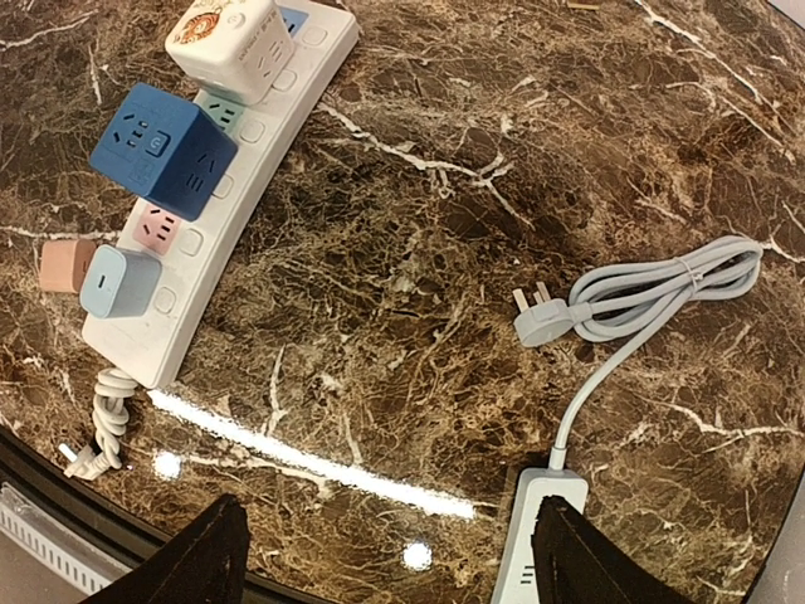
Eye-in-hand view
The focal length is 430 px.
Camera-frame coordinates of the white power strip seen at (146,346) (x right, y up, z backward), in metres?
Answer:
-0.163, -0.029, -0.256
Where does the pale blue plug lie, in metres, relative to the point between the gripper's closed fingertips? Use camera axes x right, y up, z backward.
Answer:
-0.156, 0.065, -0.122
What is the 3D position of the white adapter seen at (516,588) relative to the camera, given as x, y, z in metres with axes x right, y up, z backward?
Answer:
0.087, -0.196, -0.244
